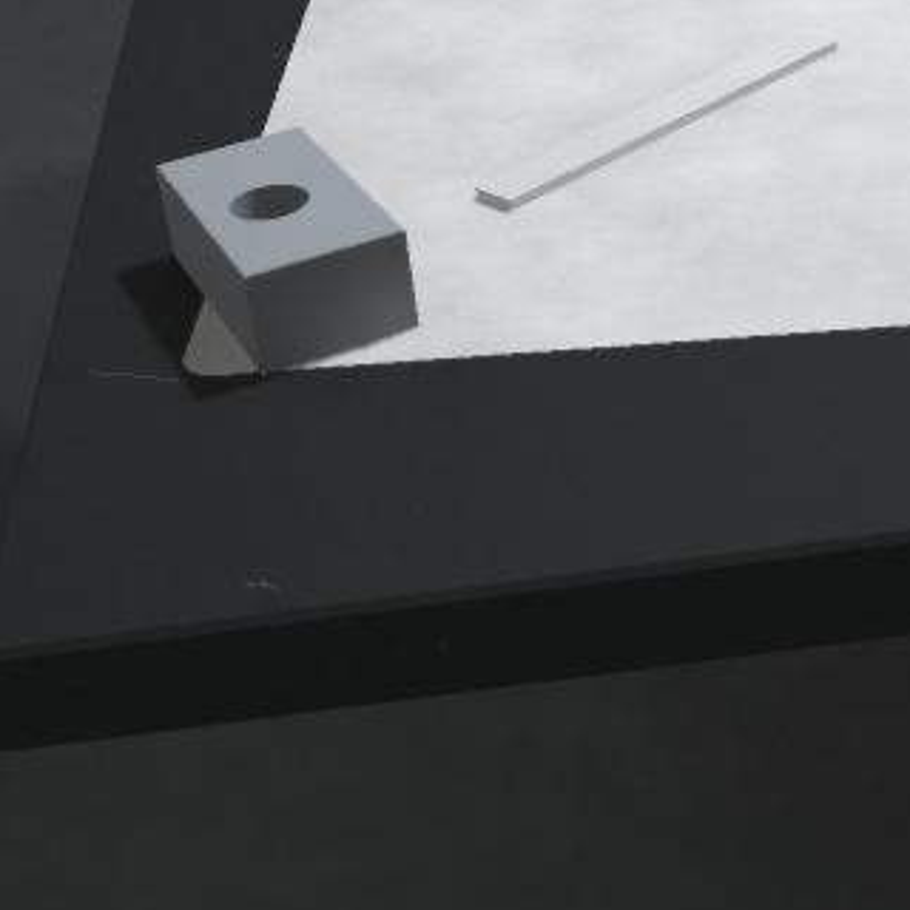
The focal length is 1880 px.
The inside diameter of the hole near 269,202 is 2.3 cm.
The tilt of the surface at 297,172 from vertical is 88°.
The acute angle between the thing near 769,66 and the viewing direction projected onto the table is 53°.
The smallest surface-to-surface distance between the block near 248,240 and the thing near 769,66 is 4.6 cm.
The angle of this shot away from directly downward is 57°.
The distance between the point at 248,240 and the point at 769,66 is 21.8 cm.
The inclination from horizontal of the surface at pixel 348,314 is 90°.
